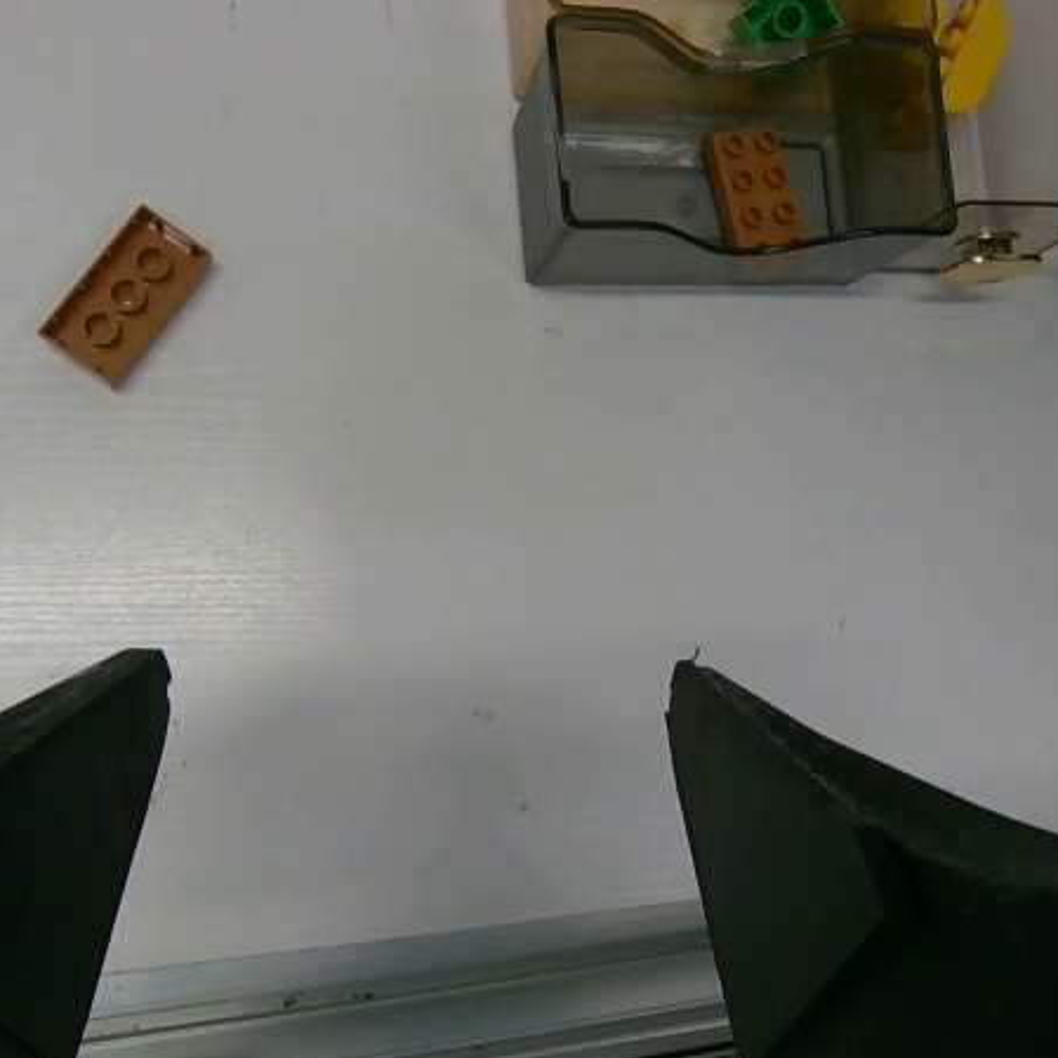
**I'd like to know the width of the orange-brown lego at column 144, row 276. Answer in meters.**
0.035

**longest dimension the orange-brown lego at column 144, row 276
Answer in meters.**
0.063

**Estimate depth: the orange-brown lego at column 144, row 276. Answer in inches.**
13.6

